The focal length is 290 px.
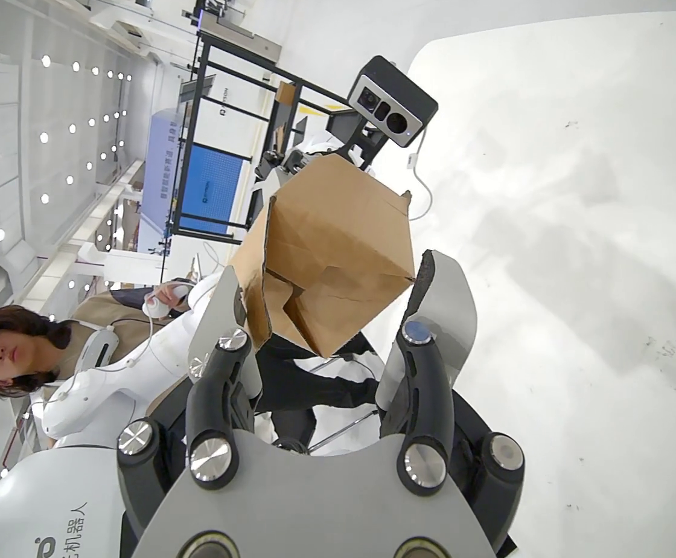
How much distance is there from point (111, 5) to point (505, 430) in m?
6.449

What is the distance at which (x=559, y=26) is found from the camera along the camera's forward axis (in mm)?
343

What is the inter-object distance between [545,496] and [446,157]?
1.620 feet

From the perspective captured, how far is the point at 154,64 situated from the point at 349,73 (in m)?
4.874

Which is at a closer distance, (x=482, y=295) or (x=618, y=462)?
(x=618, y=462)

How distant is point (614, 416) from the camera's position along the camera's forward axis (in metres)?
0.285

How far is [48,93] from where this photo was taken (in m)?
3.847

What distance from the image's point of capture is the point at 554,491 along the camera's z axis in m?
0.323

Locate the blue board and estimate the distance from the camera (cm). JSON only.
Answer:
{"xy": [218, 176], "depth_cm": 355.2}

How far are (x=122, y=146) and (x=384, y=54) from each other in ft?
18.727

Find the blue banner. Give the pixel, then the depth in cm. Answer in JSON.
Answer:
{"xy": [160, 146], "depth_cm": 468.4}

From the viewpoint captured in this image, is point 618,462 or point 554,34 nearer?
point 618,462

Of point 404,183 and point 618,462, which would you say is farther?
point 404,183

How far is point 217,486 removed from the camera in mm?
56

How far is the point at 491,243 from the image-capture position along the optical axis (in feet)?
1.379

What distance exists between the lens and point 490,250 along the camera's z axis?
16.58 inches

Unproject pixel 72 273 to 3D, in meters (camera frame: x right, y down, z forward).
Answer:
(-4.361, -0.074, 4.423)

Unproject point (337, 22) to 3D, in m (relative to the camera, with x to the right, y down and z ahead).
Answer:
(-0.020, -2.169, 2.282)

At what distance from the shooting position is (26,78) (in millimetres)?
3422
